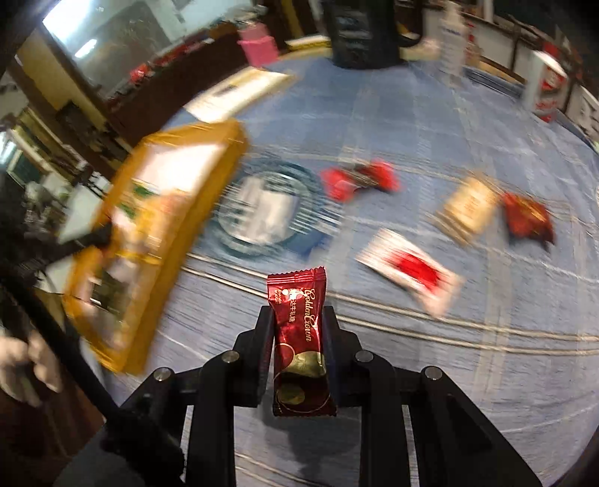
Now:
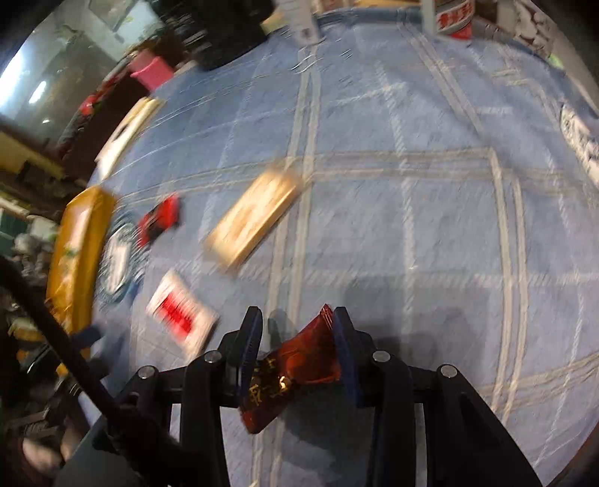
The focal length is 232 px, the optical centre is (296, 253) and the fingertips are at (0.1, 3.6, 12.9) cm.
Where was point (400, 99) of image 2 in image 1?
[531, 160]
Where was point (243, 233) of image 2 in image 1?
[474, 213]
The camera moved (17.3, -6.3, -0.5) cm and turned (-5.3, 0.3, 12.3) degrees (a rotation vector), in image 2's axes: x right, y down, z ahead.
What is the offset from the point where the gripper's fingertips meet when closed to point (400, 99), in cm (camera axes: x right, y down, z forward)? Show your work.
In image 1: (531, 160)
Lens distortion: too large to triangulate
Depth by eye ~ 14.6 cm
Right of the camera ~ 8.6 cm
Down from the camera ~ -12.8 cm
Offset = (right, down, depth) - fingertips = (8.6, -12.8, 14.6) - (0.1, 3.6, 12.9) = (8.5, -16.4, 1.7) cm
Between the fingers? no
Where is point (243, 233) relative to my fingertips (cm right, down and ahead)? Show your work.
In image 1: (474, 213)
Lens distortion: too large to triangulate
Depth by eye ~ 15.1 cm
Right of the camera ~ -3.6 cm
Down from the camera ~ -1.4 cm
Offset = (right, down, depth) - fingertips = (-3.6, -1.4, 15.1) - (0.1, 3.6, 12.9) = (-3.7, -5.0, 2.2) cm
Between the fingers? no
